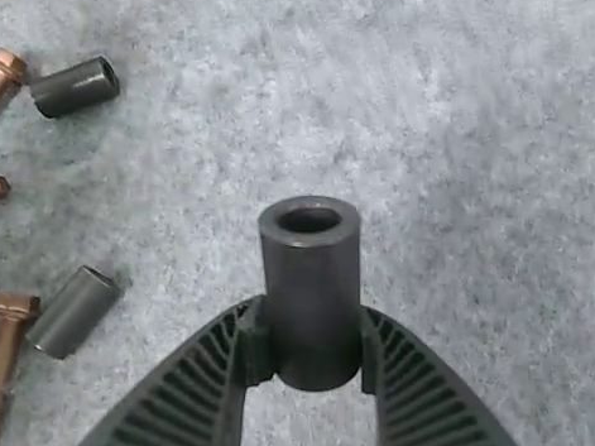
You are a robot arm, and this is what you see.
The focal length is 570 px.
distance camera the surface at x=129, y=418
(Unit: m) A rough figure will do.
0.09 m.
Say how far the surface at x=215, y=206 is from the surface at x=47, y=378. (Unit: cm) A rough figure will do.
9 cm
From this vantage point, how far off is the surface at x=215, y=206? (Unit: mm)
Roughly 248 mm from the viewpoint.
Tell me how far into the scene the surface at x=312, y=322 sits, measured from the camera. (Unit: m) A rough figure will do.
0.11 m.
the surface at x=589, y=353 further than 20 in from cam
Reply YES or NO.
NO
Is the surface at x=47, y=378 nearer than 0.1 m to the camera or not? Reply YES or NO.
NO
